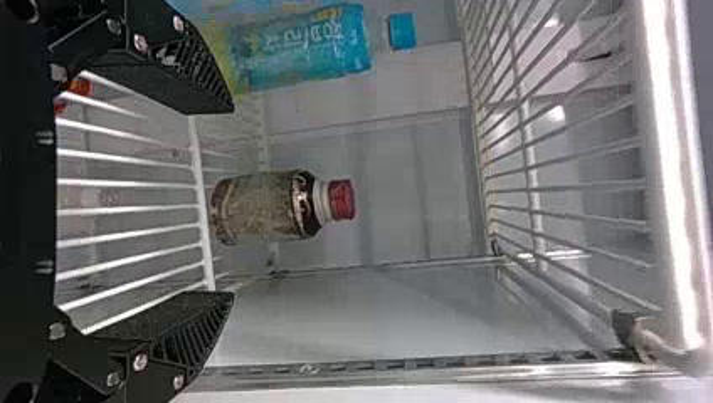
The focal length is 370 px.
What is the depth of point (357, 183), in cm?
49.2
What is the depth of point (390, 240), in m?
0.490
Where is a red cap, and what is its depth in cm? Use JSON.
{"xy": [342, 200], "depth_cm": 32.6}
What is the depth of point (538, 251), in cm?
28.3
